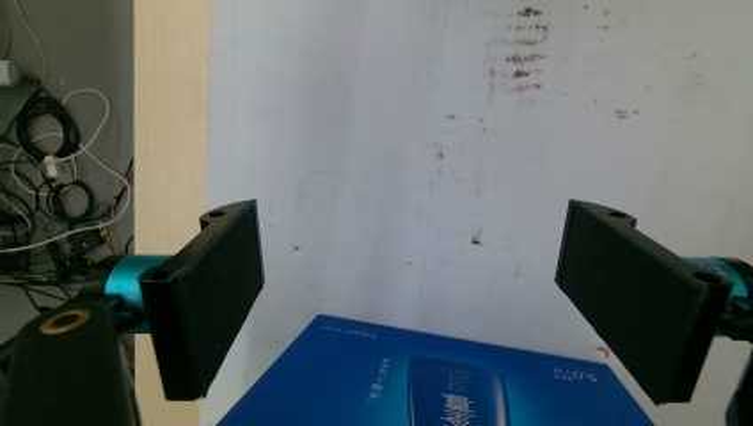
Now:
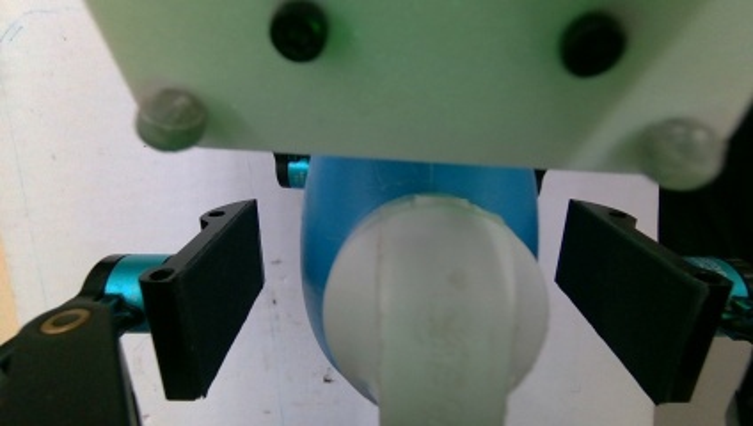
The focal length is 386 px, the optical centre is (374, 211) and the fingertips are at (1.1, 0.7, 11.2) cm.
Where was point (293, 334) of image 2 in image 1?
[452, 191]
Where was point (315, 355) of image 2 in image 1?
[469, 215]
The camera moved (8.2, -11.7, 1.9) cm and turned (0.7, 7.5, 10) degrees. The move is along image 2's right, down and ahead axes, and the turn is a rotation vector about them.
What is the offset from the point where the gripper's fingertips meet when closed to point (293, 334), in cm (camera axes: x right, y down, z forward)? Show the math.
Same point in image 1: (452, 191)
Lens distortion: small
Corrected for the turn = (452, 191) rotated by (-0.7, -7.5, -10) degrees = (397, 187)
Disparity in y = 187 − 334 = -147 px
Pixels from centre = 187 − 211 = -24 px
Depth = (focal length × move down − pixels from centre × move ahead) / disparity = (386 × (-11.7) − (-24) × 1.9) / (-147) = (-4516.2 − (-45.6)) / (-147) = -4470.6 / (-147) = 30.4 cm
Right of the camera = (x − centre x) × depth / focal length = (293 − 374) × 30.4 / 386 = -6.4 cm
Down from the camera = (y − centre y) × depth / focal length = (334 − 211) × 30.4 / 386 = 9.7 cm
Offset = (right, down, depth) − fingertips = (-6.4, 9.7, 30.4) − (1.1, 0.7, 11.2) = (-7.5, 9.0, 19.2) cm
If I closed now, would that point be between the fingertips? no
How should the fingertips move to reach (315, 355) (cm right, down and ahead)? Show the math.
Same point in image 1: (469, 215)
Lens distortion: small
Corrected for the turn = (469, 215) rotated by (-0.7, -7.5, -10) degrees = (417, 208)
Disparity in y = 208 − 355 = -147 px
Pixels from centre = 208 − 211 = -3 px
Depth = (focal length × move down − pixels from centre × move ahead) / disparity = (386 × (-11.7) − (-3) × 1.9) / (-147) = (-4516.2 − (-5.7)) / (-147) = -4510.5 / (-147) = 30.7 cm
Right of the camera = (x − centre x) × depth / focal length = (315 − 374) × 30.7 / 386 = -4.7 cm
Down from the camera = (y − centre y) × depth / focal length = (355 − 211) × 30.7 / 386 = 11.5 cm
Offset = (right, down, depth) − fingertips = (-4.7, 11.5, 30.7) − (1.1, 0.7, 11.2) = (-5.8, 10.8, 19.5) cm
If I closed now, would that point be between the fingertips? no
